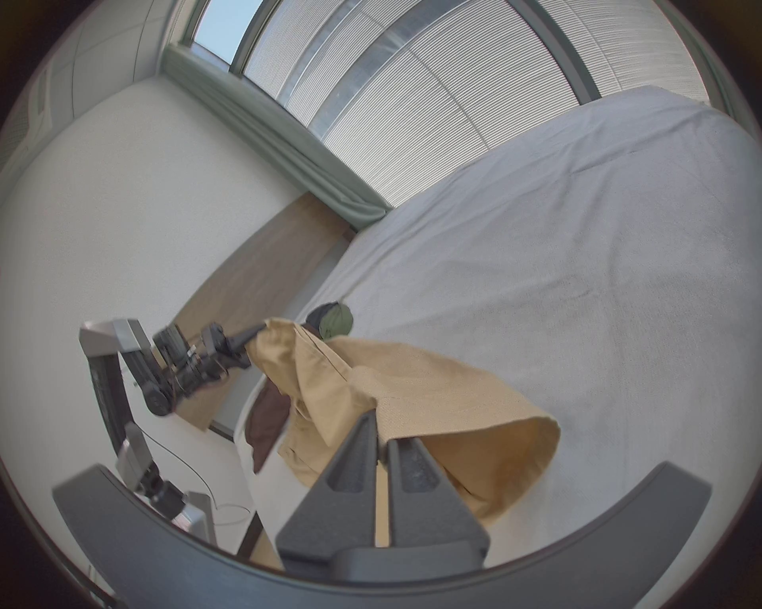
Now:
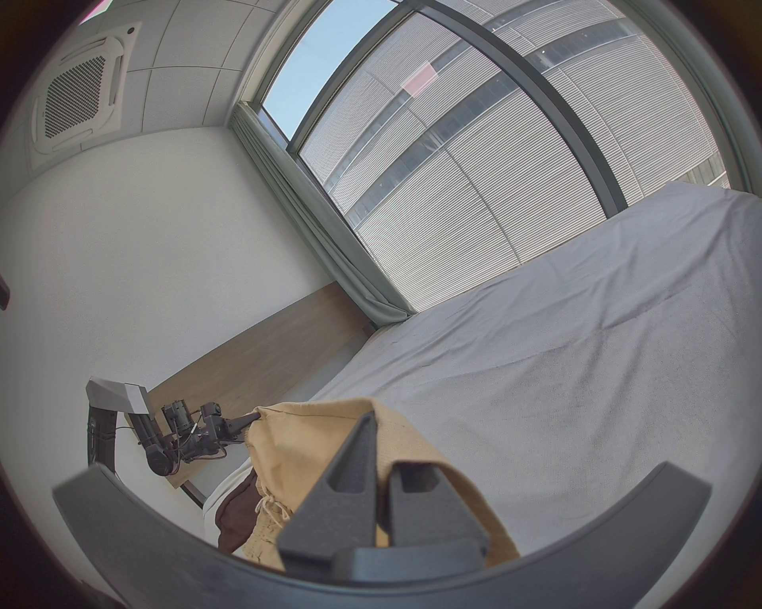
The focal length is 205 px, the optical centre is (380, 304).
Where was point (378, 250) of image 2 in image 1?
[347, 152]
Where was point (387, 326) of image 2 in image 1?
[366, 226]
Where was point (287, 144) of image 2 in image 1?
[229, 67]
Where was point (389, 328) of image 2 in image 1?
[368, 227]
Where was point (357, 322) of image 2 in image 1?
[337, 228]
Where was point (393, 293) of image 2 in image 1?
[368, 193]
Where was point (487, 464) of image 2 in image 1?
[480, 279]
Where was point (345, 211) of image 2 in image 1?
[305, 119]
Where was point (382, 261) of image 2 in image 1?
[352, 163]
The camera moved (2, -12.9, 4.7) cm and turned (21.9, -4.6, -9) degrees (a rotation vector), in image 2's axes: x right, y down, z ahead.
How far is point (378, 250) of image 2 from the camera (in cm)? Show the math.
Match in image 1: (347, 152)
Lens distortion: too large to triangulate
Depth by eye ≈ 136.2 cm
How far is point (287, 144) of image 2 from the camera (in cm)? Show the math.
Match in image 1: (229, 67)
Lens distortion: too large to triangulate
Depth by eye ≈ 140.0 cm
